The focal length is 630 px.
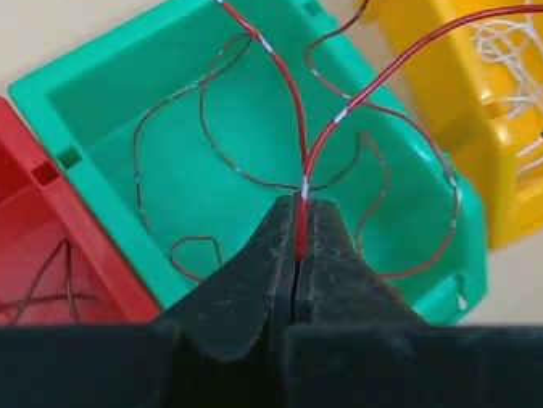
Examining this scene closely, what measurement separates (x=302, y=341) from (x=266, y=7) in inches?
9.98

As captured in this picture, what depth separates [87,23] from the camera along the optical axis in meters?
0.321

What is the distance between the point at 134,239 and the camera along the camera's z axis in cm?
22.5

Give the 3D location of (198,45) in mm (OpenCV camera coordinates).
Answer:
(-32, -70, 279)

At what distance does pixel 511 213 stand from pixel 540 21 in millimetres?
133

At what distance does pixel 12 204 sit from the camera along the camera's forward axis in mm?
293

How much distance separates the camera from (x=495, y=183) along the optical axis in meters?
0.269

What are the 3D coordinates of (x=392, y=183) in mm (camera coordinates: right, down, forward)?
(53, -9, 273)

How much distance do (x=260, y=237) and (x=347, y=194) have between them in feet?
0.648

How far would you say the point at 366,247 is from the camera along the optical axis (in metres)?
0.311

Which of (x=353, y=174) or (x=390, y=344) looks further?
(x=353, y=174)

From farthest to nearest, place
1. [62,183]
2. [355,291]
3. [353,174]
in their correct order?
[353,174] > [62,183] > [355,291]

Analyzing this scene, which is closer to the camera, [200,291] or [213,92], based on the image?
[200,291]

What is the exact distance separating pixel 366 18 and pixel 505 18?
8.3 centimetres

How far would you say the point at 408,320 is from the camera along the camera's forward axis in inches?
3.12

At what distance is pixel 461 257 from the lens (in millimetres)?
263

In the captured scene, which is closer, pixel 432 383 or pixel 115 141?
pixel 432 383

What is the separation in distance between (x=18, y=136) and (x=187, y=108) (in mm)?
101

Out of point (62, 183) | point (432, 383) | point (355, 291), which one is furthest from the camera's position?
point (62, 183)

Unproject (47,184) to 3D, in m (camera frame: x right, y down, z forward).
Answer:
(-0.077, -0.007, 0.225)

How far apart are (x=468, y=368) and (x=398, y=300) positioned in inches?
2.20

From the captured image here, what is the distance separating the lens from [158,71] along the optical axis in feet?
0.902

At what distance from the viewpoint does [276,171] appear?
0.312 m
